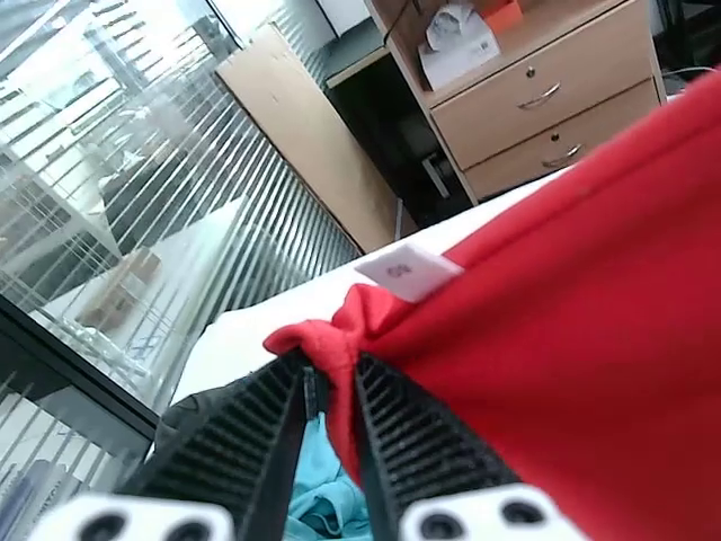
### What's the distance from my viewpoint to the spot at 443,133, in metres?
The camera is 1.819m from the spot at 443,133.

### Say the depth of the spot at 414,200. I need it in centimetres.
It's 242.2cm away.

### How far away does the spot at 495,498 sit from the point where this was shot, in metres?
About 0.075m.

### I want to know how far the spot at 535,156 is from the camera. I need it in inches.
Roughly 71.6in.

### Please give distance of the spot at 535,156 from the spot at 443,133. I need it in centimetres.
It's about 33.9cm.

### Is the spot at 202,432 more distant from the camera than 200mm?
no

